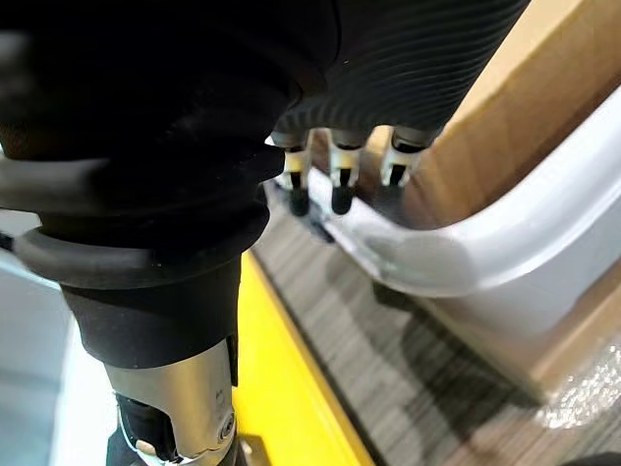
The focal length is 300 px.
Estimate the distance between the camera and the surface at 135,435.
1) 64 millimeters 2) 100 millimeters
1) 64 millimeters

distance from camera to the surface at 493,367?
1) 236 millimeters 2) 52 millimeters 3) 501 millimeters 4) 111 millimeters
3) 501 millimeters

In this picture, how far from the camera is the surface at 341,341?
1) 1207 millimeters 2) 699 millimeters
2) 699 millimeters

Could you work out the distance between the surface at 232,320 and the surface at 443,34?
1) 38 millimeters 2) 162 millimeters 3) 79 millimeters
3) 79 millimeters

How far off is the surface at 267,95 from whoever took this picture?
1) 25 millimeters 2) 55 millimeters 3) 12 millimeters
2) 55 millimeters

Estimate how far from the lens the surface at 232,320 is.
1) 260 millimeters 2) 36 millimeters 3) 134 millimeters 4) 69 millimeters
4) 69 millimeters

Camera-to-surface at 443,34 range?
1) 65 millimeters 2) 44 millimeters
1) 65 millimeters

